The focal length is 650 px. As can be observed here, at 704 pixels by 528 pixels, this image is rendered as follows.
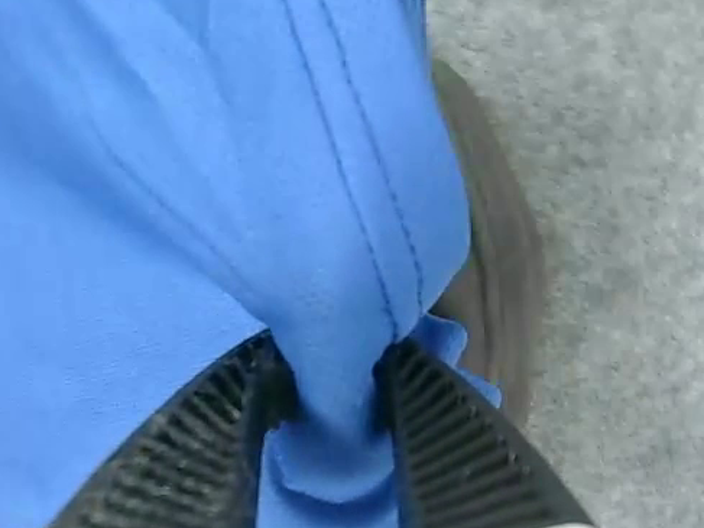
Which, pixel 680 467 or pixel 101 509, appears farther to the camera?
pixel 680 467

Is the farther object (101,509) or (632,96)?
(632,96)

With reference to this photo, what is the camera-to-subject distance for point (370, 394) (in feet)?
0.416

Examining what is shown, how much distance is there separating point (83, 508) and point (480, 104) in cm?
20.3

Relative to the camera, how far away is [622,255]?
0.250 meters

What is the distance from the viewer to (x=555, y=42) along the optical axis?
24.5 centimetres

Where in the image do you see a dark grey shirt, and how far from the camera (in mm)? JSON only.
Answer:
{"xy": [498, 255], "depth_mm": 251}

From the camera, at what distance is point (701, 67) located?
24.6 cm

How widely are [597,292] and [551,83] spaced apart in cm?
8.2

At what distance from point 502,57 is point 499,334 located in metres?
0.106

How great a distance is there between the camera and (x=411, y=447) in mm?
99

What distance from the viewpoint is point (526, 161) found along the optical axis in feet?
0.814

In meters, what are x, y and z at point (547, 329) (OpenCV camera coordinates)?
(0.076, 0.025, 0.253)

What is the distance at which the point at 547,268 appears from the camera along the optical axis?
25.1 centimetres

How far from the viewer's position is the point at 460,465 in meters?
0.094

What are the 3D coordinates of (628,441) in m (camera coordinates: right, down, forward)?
(0.108, 0.069, 0.255)

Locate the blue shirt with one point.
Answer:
[178,213]

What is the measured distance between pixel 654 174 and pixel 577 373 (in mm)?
82

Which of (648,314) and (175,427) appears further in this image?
(648,314)
